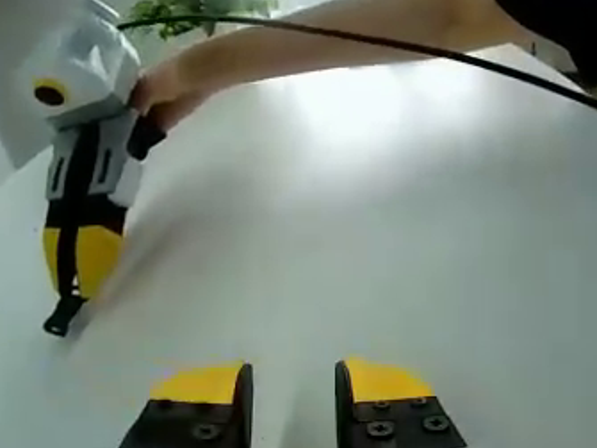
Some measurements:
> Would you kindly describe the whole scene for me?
A person's arm reaches in from the upper right, with the hand on a handheld device at the left. A broad, pale surface fills most of the view, with a dark cable crossing above it and some green leaves at the top. Two gripper jaws show at the bottom edge.
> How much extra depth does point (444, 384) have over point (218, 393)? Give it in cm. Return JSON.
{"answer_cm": 3.9}
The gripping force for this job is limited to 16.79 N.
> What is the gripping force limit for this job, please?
16.79 N
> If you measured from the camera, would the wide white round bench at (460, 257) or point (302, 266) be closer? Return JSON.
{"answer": "wide white round bench at (460, 257)"}
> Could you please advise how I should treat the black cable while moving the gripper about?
Keep it slack and avoid snagging it.
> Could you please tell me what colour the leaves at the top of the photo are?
The leaves are green.
